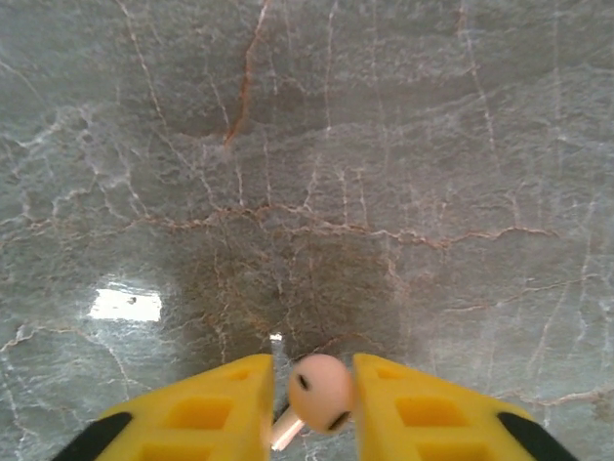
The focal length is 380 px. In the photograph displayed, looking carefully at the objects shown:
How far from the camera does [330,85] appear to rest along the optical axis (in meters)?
0.076

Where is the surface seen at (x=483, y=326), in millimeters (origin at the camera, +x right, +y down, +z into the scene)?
(47, 26, 101)

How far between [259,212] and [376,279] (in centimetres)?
3.3

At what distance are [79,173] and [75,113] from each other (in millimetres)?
11

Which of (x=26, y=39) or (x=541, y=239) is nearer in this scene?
(x=26, y=39)

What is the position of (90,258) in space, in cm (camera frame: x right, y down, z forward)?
(-4.6, 0.6, 8.1)

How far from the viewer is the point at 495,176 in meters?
0.087

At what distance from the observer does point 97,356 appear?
3.48 inches

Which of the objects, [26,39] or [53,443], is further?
[53,443]

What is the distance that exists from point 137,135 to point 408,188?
58 millimetres

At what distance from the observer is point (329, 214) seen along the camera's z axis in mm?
85

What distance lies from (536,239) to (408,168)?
0.132 feet

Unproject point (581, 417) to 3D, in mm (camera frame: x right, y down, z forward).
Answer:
(86, 59, 118)

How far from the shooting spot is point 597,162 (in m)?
0.089

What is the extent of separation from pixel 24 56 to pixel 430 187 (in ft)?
0.271

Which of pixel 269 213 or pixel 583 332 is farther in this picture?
pixel 583 332

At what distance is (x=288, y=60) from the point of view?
73 mm

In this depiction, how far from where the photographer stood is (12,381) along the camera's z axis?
0.087m

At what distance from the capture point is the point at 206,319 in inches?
3.50

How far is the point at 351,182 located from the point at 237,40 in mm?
36

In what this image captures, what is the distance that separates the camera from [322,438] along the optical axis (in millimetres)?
106
